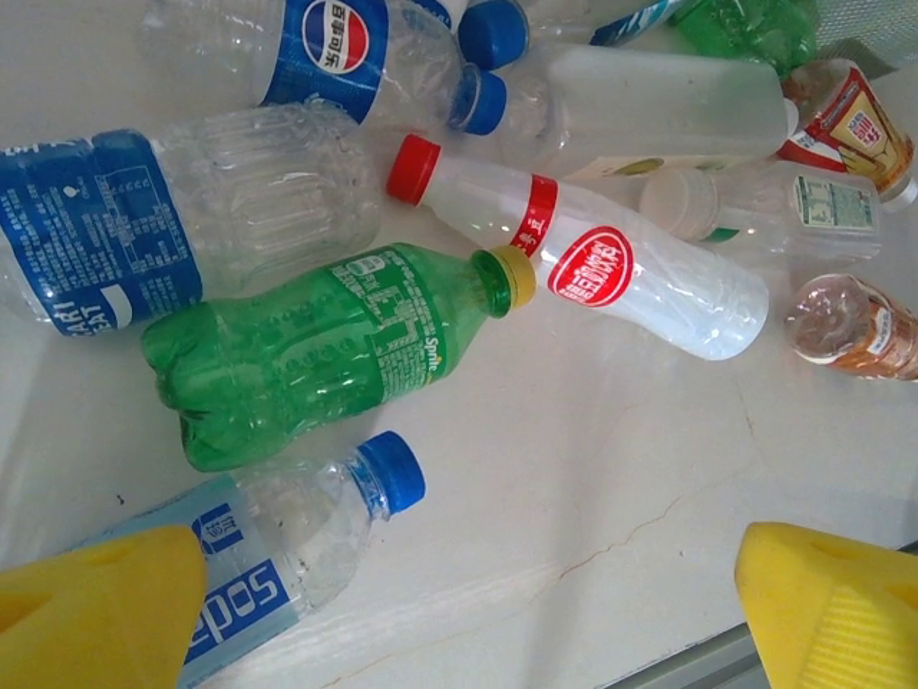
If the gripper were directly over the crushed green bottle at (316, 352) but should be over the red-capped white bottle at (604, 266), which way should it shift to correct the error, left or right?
right
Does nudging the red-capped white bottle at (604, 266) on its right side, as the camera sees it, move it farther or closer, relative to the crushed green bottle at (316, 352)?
closer
